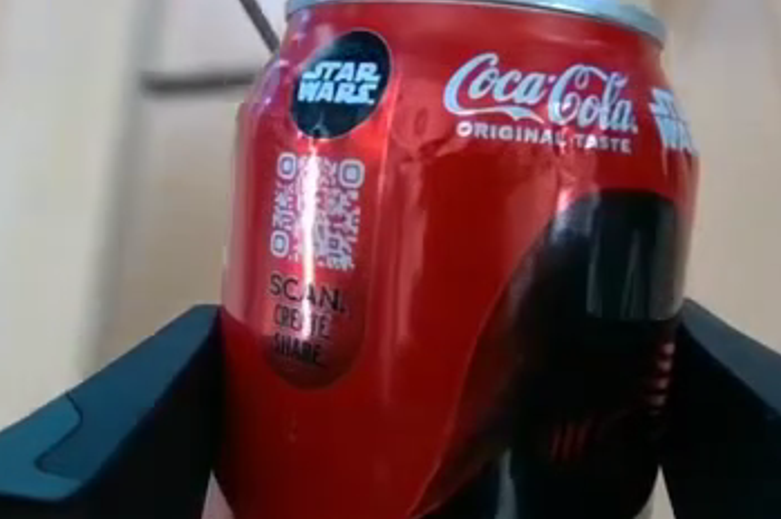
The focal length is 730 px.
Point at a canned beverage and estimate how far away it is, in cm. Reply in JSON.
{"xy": [464, 168], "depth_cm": 7.9}
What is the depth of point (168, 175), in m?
0.38
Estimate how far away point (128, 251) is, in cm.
36.6
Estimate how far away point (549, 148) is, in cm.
8.0
